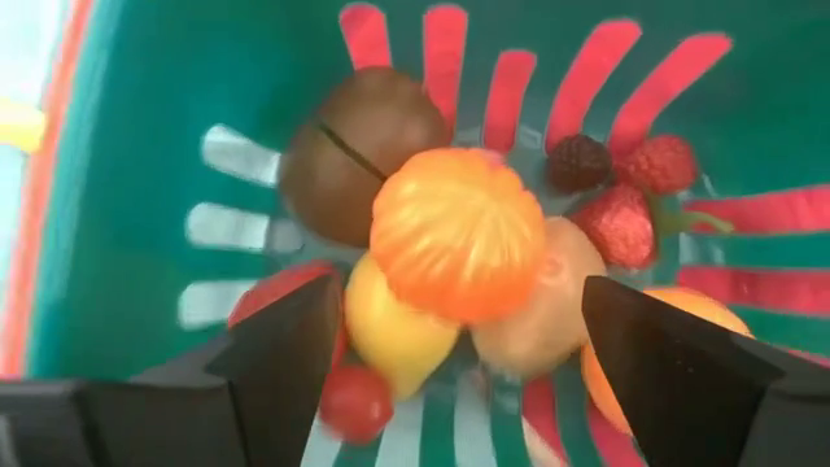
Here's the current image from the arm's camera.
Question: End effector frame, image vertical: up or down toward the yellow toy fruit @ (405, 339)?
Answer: down

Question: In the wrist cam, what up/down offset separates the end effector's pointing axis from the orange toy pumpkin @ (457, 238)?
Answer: 1.7 cm up

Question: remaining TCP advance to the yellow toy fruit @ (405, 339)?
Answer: around 1.1 cm

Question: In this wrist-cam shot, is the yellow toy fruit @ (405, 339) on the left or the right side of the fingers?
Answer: left

